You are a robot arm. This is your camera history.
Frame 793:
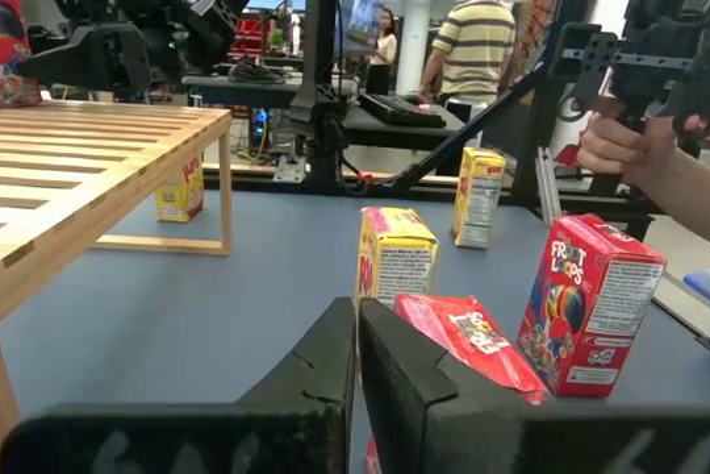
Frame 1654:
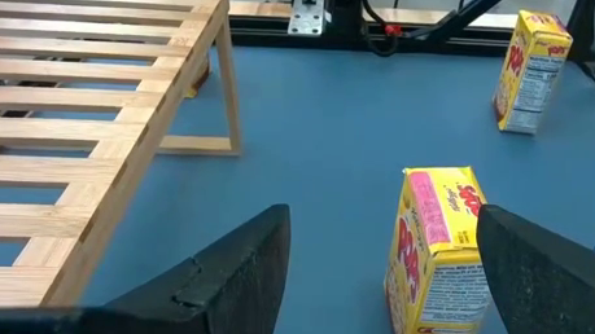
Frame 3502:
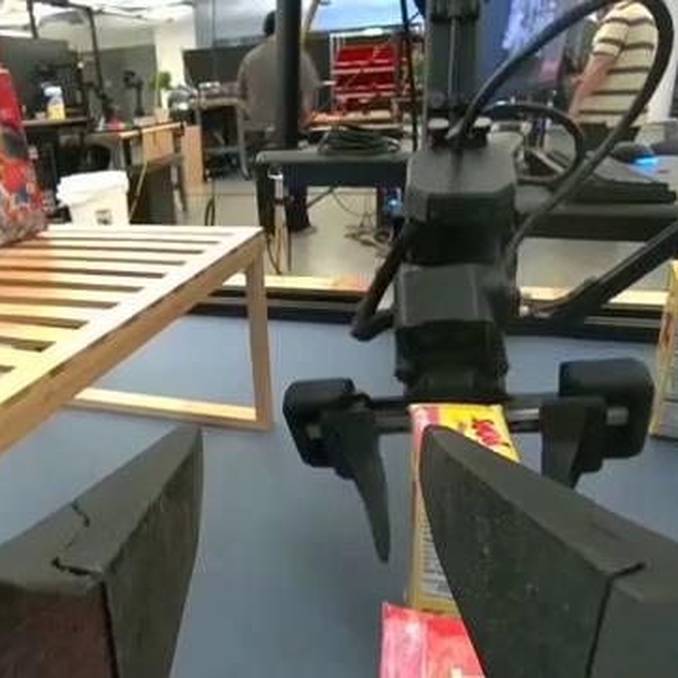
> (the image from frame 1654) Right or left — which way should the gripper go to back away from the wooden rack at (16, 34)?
right
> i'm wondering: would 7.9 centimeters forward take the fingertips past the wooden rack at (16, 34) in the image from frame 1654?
nope
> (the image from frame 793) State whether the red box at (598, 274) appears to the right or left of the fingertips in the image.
right
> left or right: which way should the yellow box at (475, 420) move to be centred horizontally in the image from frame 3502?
left
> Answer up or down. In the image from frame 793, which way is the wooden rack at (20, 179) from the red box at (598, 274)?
up
